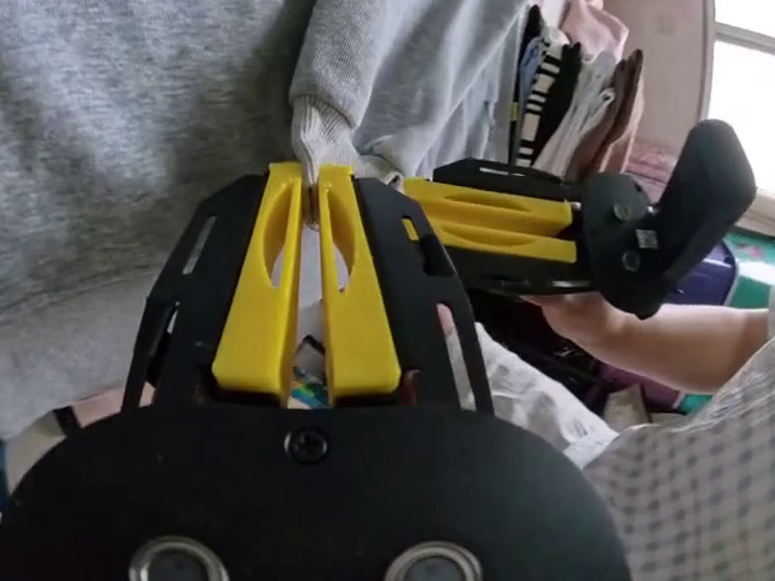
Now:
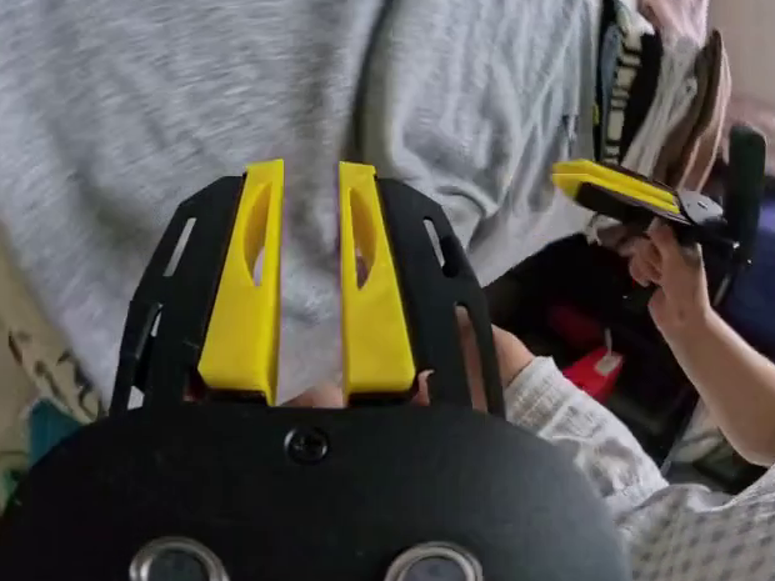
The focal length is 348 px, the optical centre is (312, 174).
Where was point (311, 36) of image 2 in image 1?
out of view
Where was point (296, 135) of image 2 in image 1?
[224, 7]
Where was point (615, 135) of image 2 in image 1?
[529, 137]
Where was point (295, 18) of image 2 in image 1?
out of view
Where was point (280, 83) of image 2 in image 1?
out of view
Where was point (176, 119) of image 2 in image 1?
out of view
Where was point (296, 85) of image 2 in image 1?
out of view
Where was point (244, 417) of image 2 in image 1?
on the gripper
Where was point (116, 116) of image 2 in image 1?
out of view
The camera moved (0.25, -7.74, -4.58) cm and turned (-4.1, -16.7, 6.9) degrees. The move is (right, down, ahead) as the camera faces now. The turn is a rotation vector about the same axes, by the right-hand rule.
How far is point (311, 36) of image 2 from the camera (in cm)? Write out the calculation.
In image 1: out of view, so can't triangulate
Depth ≈ 21.7 cm
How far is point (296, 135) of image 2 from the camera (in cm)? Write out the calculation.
In image 1: (224, 7)
Lens distortion: too large to triangulate
Depth ≈ 22.9 cm
